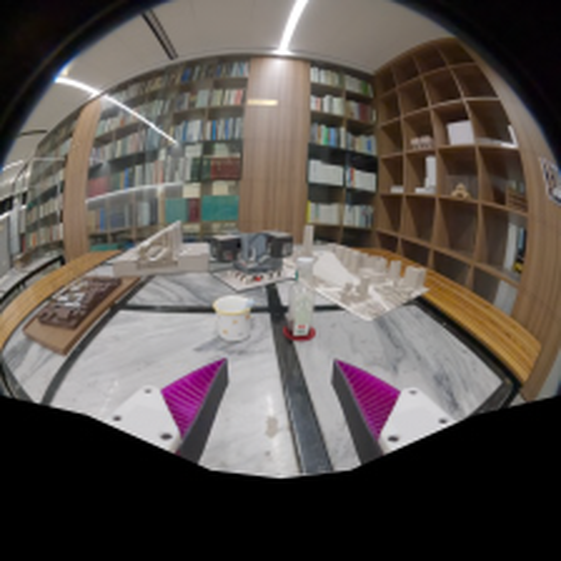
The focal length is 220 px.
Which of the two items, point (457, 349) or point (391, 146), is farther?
point (391, 146)

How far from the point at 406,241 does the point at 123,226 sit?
348.8cm

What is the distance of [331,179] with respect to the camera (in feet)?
7.793

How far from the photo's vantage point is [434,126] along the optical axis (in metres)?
1.215

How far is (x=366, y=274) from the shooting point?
0.989 m

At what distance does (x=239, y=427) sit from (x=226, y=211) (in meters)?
2.365

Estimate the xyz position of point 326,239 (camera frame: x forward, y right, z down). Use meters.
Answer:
(2.982, 0.640, -0.568)

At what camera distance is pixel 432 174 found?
58.58 inches

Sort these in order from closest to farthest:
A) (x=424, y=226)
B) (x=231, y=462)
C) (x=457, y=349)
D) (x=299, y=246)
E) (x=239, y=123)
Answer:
(x=231, y=462), (x=457, y=349), (x=299, y=246), (x=239, y=123), (x=424, y=226)

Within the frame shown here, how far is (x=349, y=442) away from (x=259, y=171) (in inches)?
97.51

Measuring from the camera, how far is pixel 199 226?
244.5 cm

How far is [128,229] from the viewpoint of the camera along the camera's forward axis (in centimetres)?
229.3

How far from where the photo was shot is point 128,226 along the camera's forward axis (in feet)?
7.318

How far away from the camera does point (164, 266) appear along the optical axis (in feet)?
3.254

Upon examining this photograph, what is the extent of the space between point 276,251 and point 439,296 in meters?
1.007

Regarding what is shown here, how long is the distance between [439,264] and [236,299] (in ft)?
8.398

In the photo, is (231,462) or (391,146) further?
(391,146)

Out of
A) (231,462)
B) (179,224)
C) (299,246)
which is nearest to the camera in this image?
(231,462)

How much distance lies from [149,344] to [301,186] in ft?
7.620

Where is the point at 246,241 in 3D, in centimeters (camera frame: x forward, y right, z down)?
(89.1, -14.1, -15.8)

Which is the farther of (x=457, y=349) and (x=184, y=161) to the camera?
(x=184, y=161)

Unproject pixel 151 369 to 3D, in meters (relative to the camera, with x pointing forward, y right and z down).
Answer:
(0.400, -0.292, 0.202)

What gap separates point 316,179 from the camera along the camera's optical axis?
235.2 centimetres
